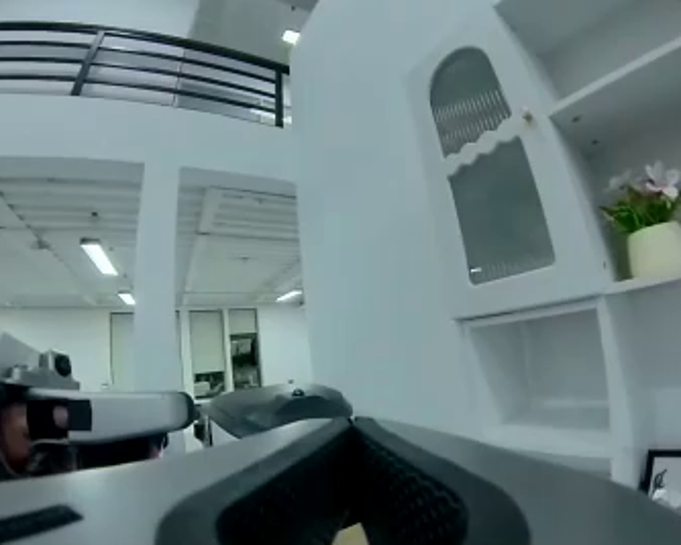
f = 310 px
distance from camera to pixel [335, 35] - 1.66 metres.
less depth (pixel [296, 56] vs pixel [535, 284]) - Pixel [535, 284].
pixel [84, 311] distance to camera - 4.06 metres.
